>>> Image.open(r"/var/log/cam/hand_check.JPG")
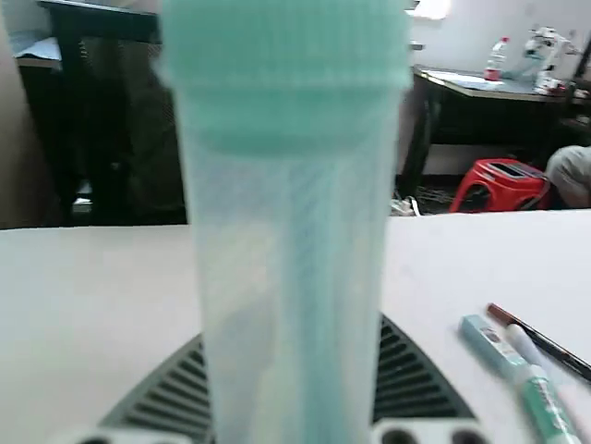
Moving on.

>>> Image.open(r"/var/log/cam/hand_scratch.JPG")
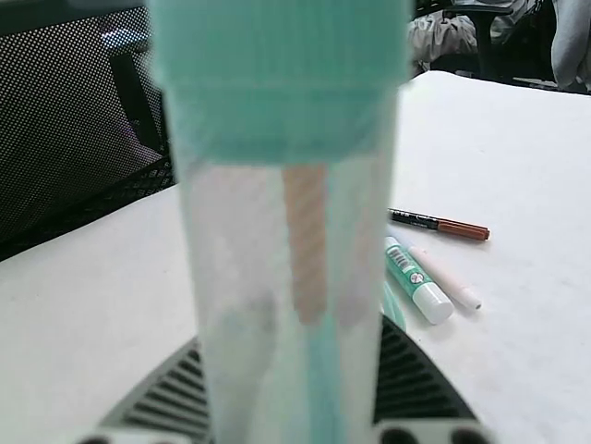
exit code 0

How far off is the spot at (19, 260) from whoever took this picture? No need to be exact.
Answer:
It's roughly 15 inches from the lens.
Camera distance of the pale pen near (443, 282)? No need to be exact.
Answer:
It's about 12 inches away.
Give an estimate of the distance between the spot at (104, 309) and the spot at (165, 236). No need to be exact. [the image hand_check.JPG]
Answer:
4 inches
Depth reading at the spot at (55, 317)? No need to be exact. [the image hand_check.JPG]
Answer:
Close to 13 inches.
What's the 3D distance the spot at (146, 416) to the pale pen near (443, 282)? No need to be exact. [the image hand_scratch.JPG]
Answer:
10 inches or so.
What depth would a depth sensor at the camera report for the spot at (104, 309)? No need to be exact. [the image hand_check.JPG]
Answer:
13 inches from the camera.
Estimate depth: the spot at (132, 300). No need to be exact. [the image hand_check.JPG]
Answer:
13 inches or so.
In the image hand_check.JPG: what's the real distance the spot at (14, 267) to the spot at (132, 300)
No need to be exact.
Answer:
They're about 5 inches apart.
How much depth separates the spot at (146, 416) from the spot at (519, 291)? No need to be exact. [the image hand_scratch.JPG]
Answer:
My estimate is 8 inches.
